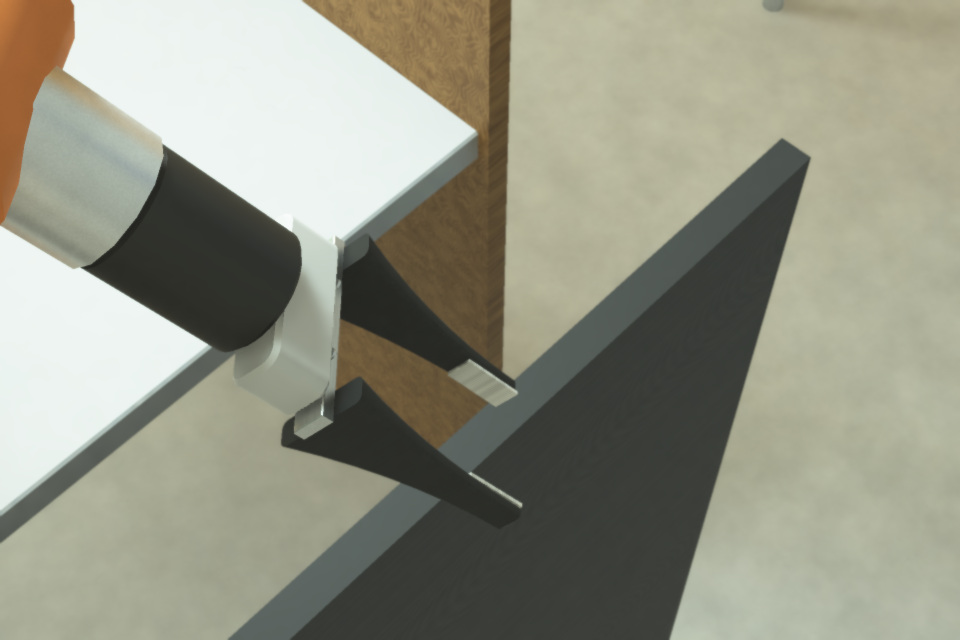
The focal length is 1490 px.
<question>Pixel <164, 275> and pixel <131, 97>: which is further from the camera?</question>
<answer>pixel <131, 97></answer>
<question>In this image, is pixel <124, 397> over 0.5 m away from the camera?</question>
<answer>yes</answer>
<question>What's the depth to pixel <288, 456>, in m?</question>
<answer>1.601 m</answer>
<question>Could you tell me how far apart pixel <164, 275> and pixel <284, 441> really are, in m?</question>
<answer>0.083 m</answer>
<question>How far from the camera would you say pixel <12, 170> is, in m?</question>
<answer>0.451 m</answer>
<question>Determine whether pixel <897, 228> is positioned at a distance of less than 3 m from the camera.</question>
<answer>yes</answer>
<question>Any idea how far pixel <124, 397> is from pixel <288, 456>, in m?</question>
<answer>0.699 m</answer>
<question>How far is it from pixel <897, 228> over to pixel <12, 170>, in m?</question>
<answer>1.462 m</answer>
